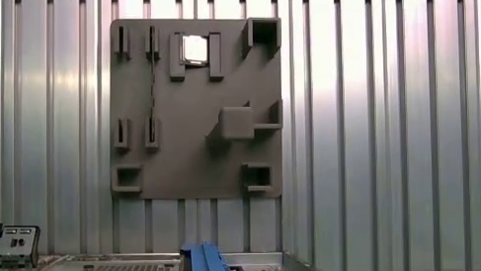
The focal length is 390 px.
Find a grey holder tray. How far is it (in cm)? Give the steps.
Position in the image: (197, 135)
Endpoints: (195, 20), (197, 197)
Span in pixels = sqrt((197 - 195)**2 + (197 - 20)**2) = 177 px
True span ~ 21.3 cm
Depth = focal length * true span / span in pixels = 390 * 21.3 / 177 = 46.9 cm
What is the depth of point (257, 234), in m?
0.475
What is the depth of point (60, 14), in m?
0.477
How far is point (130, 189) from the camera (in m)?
0.430
